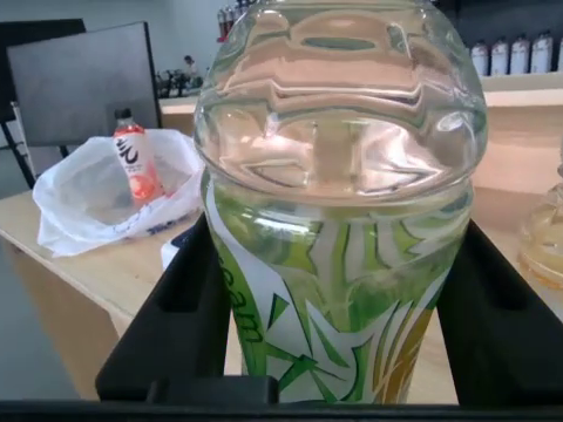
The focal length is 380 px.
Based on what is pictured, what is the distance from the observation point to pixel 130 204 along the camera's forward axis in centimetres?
85.2

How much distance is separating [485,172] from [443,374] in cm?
38.9

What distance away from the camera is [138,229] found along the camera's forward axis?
2.228ft

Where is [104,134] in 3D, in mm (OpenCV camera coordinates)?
(-488, -214, 1084)

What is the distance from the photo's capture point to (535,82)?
1.591 ft

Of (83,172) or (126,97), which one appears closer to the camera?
(83,172)

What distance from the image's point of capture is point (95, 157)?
810 mm

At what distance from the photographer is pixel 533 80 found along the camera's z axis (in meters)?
0.504

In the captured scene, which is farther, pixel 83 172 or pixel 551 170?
pixel 83 172

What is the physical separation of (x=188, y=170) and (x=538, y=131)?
2.083 ft

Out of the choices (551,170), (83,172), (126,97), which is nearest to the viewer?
(551,170)

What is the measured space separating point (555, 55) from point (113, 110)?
70.24 inches

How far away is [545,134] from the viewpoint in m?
0.511

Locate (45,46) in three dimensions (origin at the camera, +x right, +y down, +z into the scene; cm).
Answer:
(-65.3, -45.8, 108.6)

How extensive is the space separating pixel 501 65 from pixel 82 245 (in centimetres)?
184.5

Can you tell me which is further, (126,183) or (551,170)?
(126,183)

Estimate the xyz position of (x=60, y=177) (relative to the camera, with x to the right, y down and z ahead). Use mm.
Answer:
(-427, -65, 760)

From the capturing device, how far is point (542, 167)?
0.534 metres

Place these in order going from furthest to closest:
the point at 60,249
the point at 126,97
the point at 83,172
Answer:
the point at 126,97
the point at 83,172
the point at 60,249

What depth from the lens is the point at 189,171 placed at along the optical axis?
814mm

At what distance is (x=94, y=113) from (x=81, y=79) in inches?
3.74

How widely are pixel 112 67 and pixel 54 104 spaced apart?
261 mm

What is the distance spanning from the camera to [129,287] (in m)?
0.550
